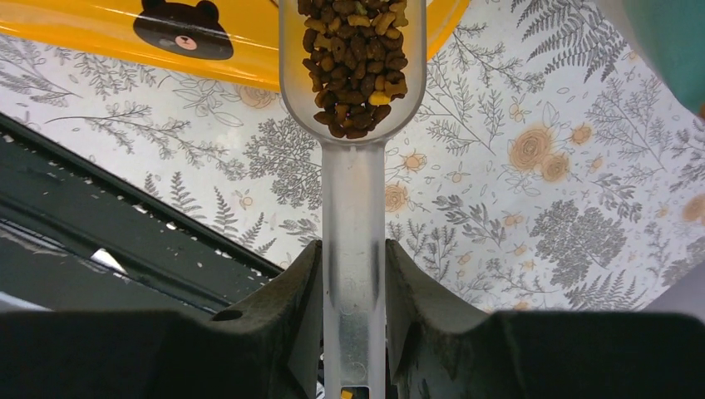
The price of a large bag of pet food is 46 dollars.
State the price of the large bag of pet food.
The large bag of pet food costs 46 dollars.
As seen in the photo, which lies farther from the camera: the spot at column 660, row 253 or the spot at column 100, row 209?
The spot at column 660, row 253.
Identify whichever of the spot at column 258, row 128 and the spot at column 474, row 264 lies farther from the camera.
The more distant is the spot at column 474, row 264.
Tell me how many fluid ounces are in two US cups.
There are 16 US fluid ounces in two US cups.
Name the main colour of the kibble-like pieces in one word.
Brown
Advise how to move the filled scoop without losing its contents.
Keep the scoop level and move it slowly so the pieces don't spill.
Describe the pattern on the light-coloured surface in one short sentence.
It is a white surface printed with grey leaves and orange-tan flowers.
